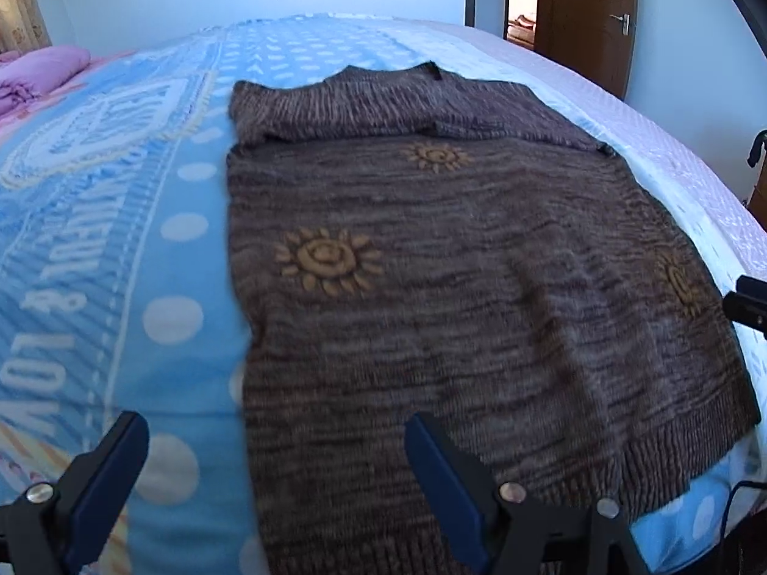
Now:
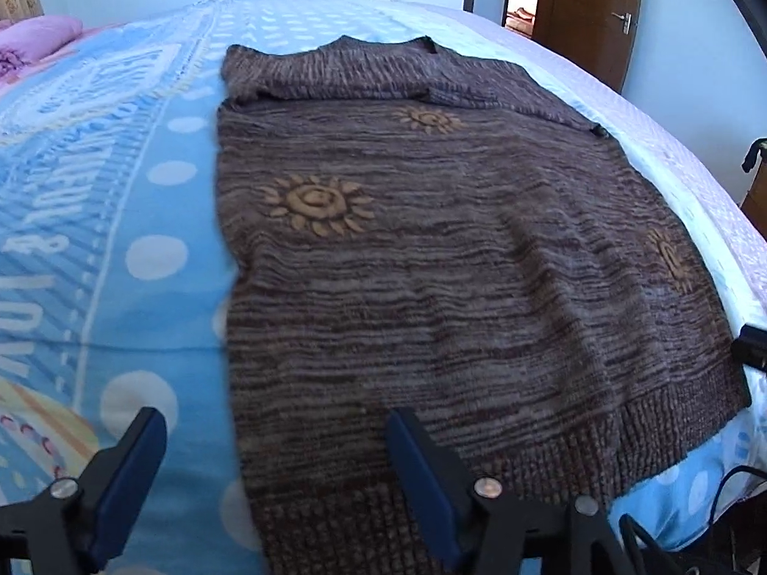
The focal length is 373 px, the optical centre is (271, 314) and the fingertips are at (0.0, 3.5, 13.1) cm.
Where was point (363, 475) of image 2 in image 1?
[371, 530]
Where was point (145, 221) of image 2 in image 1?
[160, 281]
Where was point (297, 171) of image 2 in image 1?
[307, 223]
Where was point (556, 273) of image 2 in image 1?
[562, 320]
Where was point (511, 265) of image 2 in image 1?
[517, 314]
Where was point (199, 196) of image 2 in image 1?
[212, 253]
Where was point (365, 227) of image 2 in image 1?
[374, 283]
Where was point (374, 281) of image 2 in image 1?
[382, 341]
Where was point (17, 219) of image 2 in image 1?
[34, 272]
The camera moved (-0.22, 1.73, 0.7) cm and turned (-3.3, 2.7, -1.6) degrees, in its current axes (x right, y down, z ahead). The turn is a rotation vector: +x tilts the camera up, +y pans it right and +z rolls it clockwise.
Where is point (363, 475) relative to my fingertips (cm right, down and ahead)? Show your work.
Same point in image 1: (371, 530)
Lens distortion: too large to triangulate
Estimated depth ≈ 10.9 cm
Right of the camera ≈ 2.9 cm
Down from the camera ≈ 5.1 cm
Offset = (right, down, depth) − fingertips = (2.9, 5.1, 10.9) − (0.0, 3.5, 13.1) = (2.9, 1.6, -2.2) cm
Between the fingers? maybe
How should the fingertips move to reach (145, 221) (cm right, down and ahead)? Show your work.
Same point in image 1: (160, 281)
Lens distortion: too large to triangulate
Estimated depth ≈ 18.1 cm
Right of the camera ≈ -6.5 cm
Down from the camera ≈ -4.8 cm
Offset = (right, down, depth) − fingertips = (-6.5, -4.8, 18.1) − (0.0, 3.5, 13.1) = (-6.5, -8.3, 5.0) cm
Between the fingers? no
